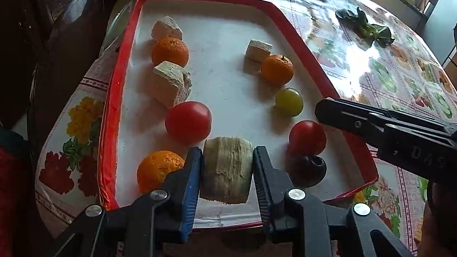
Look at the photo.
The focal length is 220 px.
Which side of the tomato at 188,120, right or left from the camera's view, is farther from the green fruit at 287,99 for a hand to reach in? left
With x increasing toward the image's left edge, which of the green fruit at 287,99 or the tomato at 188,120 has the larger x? the tomato
